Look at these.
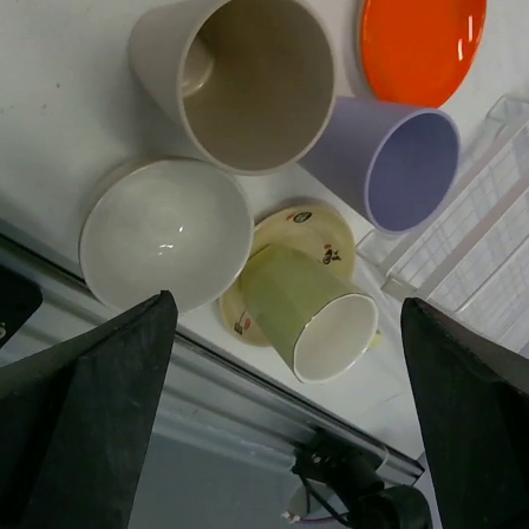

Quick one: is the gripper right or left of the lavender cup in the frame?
Left
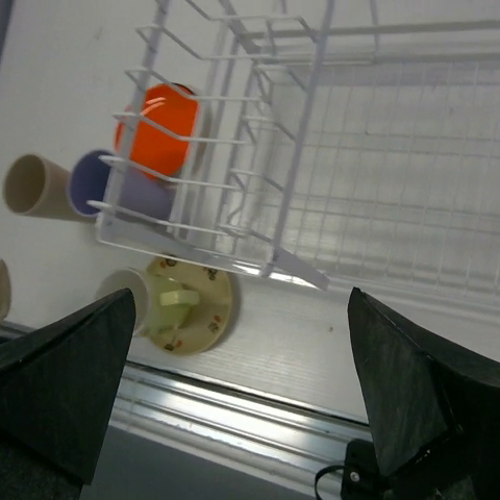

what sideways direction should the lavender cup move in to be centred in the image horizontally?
Right
